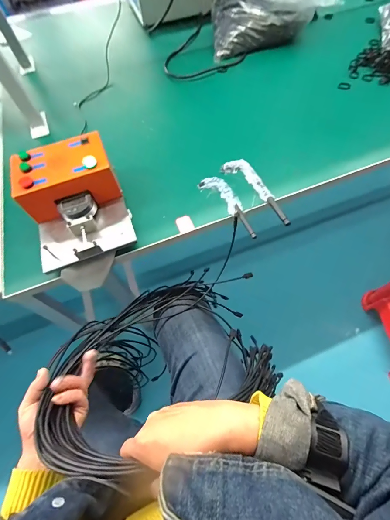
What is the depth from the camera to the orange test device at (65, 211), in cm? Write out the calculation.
Edges: (50, 143), (93, 259)
Actual size across the line of sight: about 20.9 cm
Size in the image = sqrt((93 - 50)^2 + (259 - 143)^2) = 124 px
Focal length: about 270 px
Depth = focal length * actual size / size in the image = 270 * 20.9 / 124 = 45.5 cm
